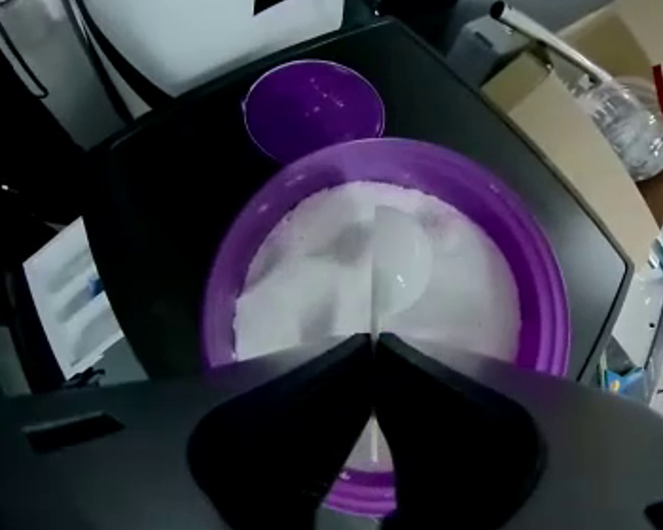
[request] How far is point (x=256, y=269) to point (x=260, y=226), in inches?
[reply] 1.1
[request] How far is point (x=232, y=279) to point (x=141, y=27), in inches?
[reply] 18.5
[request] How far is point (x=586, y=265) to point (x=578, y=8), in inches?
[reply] 42.1
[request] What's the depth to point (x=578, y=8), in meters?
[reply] 0.520
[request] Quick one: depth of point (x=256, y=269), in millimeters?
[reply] 152
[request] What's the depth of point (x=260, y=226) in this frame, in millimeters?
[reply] 131
